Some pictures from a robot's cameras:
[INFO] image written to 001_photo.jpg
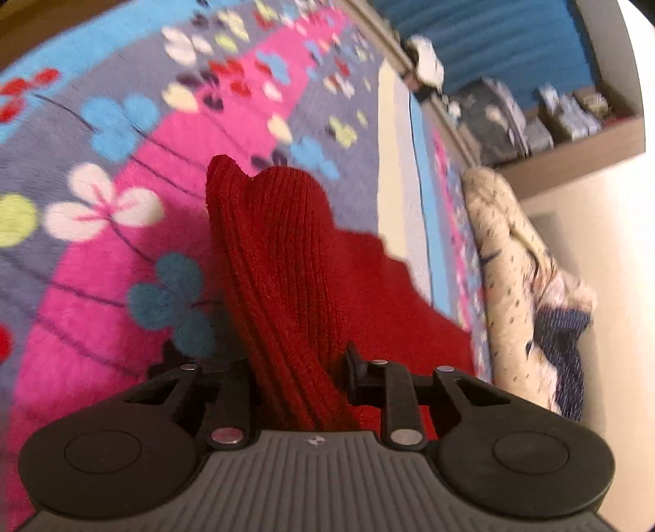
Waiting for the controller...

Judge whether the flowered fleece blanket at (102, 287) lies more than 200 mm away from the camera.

No

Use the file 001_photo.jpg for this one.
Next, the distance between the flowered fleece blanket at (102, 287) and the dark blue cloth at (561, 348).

Approximately 1614 mm

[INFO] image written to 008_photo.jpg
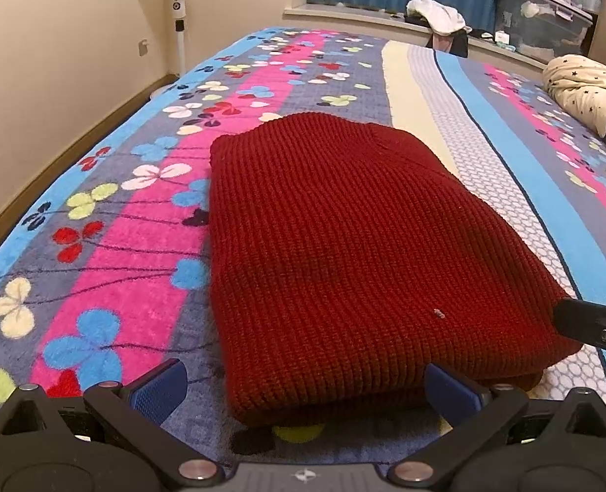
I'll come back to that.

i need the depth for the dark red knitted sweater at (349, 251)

Approximately 222 mm

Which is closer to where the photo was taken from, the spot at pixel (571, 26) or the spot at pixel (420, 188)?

The spot at pixel (420, 188)

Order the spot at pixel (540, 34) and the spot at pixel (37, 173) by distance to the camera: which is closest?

The spot at pixel (37, 173)

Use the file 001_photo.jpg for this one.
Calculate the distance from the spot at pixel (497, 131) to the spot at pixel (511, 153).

Approximately 234 mm

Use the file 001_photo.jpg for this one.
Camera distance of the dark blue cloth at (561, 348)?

Approximately 1073 mm

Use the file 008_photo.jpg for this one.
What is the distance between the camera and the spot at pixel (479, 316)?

Approximately 199 mm

